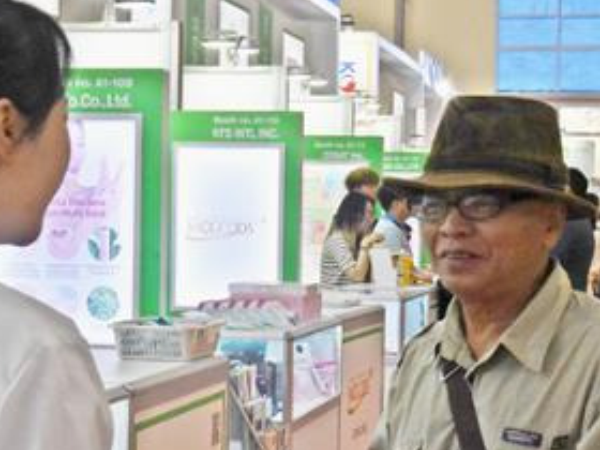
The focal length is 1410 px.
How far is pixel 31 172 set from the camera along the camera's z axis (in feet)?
4.22

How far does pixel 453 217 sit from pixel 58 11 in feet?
26.0

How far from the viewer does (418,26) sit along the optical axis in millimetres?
23709

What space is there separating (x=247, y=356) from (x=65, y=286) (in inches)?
89.8

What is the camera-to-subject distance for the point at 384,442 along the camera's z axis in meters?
2.14

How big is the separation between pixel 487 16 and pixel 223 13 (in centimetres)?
1088

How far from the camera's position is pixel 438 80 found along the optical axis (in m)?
21.9

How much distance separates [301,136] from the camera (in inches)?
323

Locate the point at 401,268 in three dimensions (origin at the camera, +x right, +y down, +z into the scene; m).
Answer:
(0.61, 0.26, 8.51)

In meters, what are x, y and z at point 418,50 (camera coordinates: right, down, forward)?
(1.97, -2.90, 23.60)

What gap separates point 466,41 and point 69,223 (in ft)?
58.5

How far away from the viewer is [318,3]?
14.8m

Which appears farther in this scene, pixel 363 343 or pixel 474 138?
pixel 363 343

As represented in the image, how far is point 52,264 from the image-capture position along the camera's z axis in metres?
6.28

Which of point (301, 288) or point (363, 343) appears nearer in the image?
point (301, 288)

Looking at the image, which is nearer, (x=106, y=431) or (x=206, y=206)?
(x=106, y=431)

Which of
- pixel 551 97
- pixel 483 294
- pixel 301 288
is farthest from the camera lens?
pixel 551 97

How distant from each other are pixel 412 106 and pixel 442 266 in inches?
793

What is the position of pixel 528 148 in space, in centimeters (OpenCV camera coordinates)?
(31, -10, 193)

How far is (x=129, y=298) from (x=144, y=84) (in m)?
0.94

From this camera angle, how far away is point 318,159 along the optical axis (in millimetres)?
11802

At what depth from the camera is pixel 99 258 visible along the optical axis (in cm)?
623

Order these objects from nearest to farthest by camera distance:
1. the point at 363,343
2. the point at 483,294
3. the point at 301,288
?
the point at 483,294
the point at 301,288
the point at 363,343
